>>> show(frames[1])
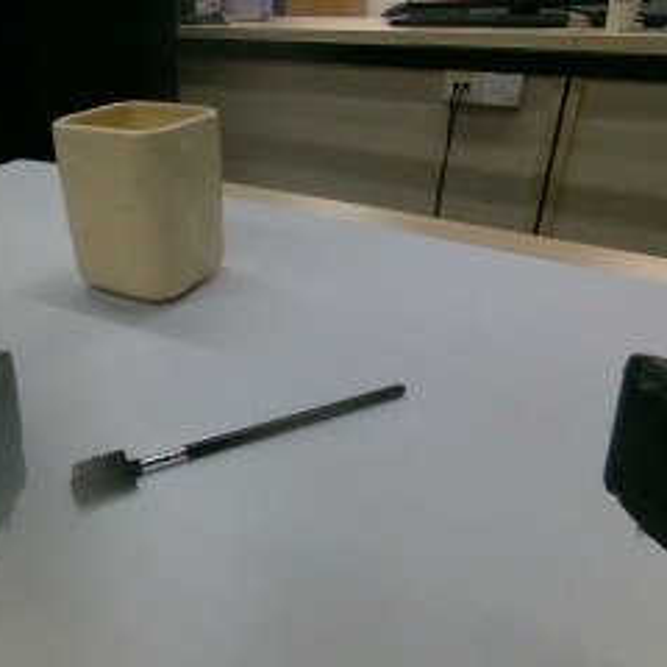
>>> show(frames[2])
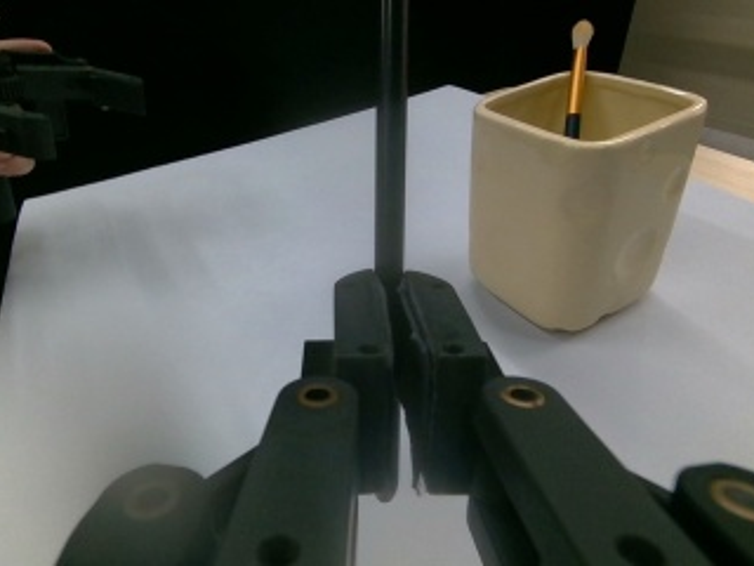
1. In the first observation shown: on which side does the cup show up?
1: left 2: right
1
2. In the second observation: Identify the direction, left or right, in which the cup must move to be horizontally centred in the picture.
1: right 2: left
2
